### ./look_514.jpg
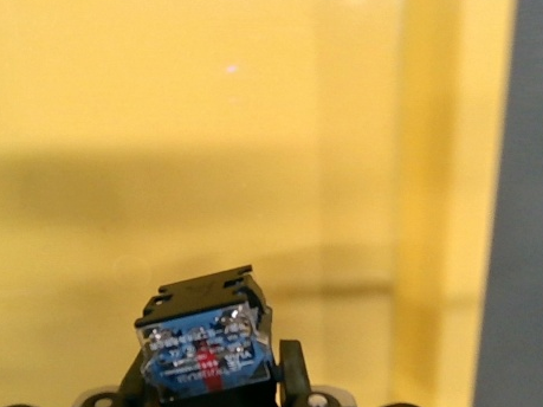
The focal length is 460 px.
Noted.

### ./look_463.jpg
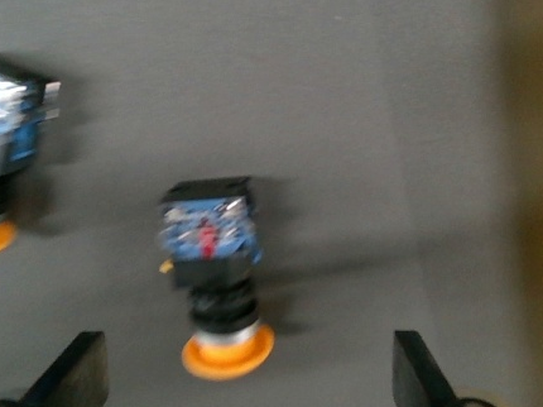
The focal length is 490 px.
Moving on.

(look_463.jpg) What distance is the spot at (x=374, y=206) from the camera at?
The spot at (x=374, y=206) appears at a camera distance of 8.4 in.

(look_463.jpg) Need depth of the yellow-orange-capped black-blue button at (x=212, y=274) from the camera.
The distance between the lens and the yellow-orange-capped black-blue button at (x=212, y=274) is 7.9 in.

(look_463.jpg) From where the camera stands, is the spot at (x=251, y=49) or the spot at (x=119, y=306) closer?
Looking at the spot at (x=251, y=49) and the spot at (x=119, y=306), the camera sits closer to the spot at (x=251, y=49).

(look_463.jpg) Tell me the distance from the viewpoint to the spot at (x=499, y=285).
The depth of the spot at (x=499, y=285) is 8.8 in.

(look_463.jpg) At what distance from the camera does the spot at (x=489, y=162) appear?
The spot at (x=489, y=162) lies at roughly 8.0 in from the camera.

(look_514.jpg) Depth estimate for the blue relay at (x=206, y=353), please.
The blue relay at (x=206, y=353) is at a depth of 4.9 in.

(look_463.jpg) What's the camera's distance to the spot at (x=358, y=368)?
From where the picture was taken, the spot at (x=358, y=368) is about 9.6 in away.

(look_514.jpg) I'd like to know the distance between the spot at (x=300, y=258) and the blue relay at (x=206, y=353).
In the real scene, the spot at (x=300, y=258) and the blue relay at (x=206, y=353) are separated by 2.9 in, point to point.

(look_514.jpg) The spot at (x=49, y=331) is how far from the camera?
The z-distance from the camera to the spot at (x=49, y=331) is 7.6 in.

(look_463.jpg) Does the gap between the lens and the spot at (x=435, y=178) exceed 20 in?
no

